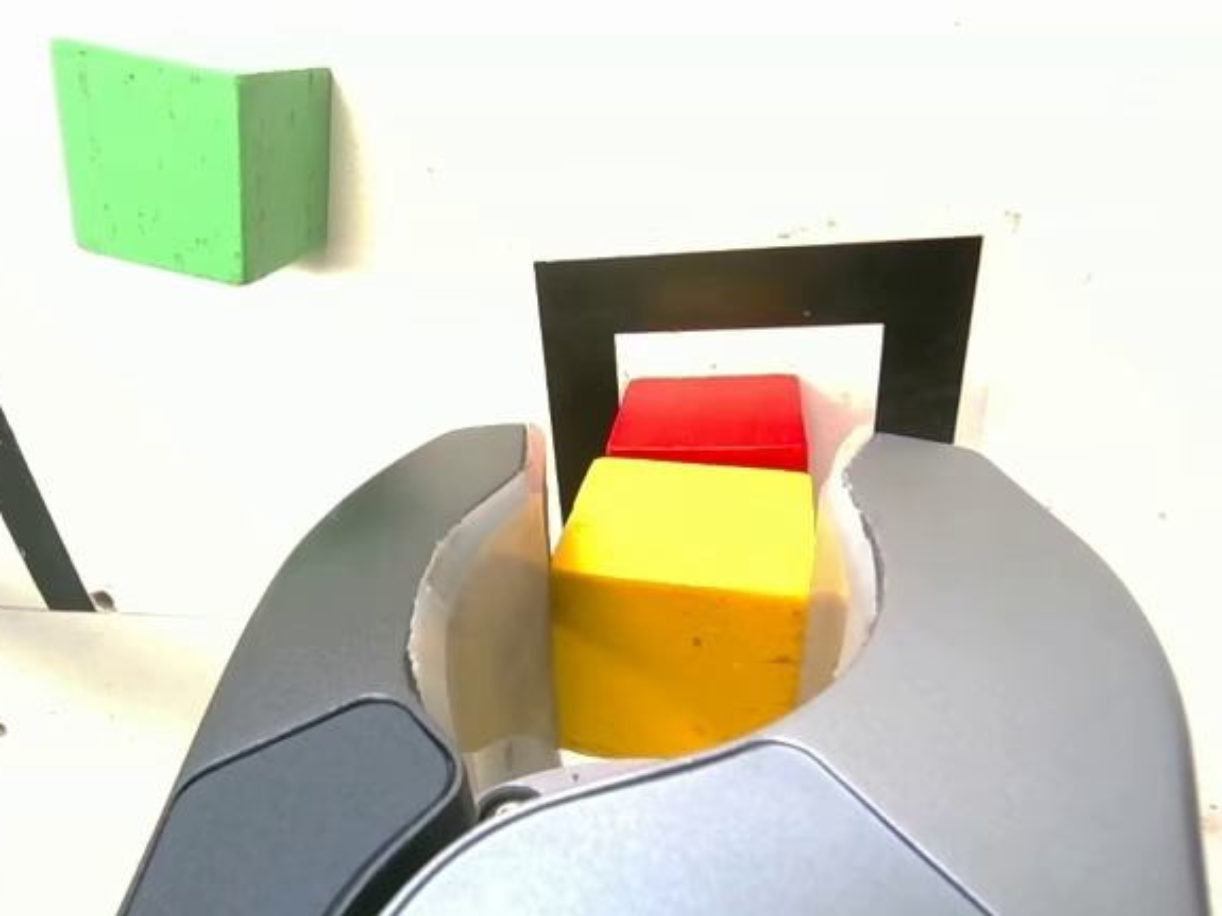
Query: the green cube located at (194, 164), width
(in m) Roughly is fine.
Result: Close to 0.05 m.
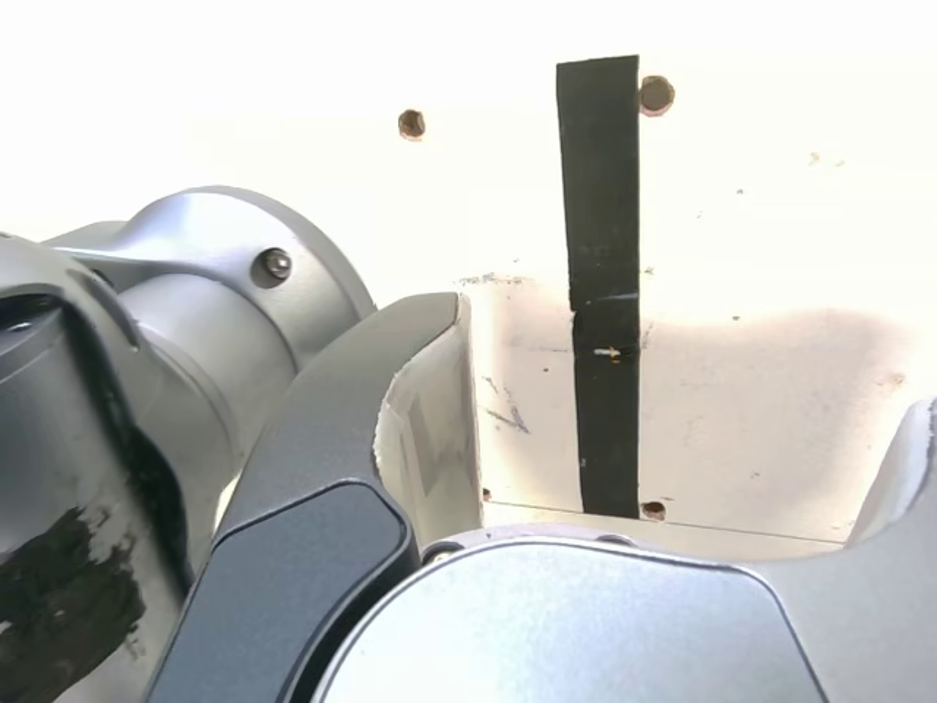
Query: the strip, width
(in m) Roughly is fine.
Result: Close to 0.02 m.
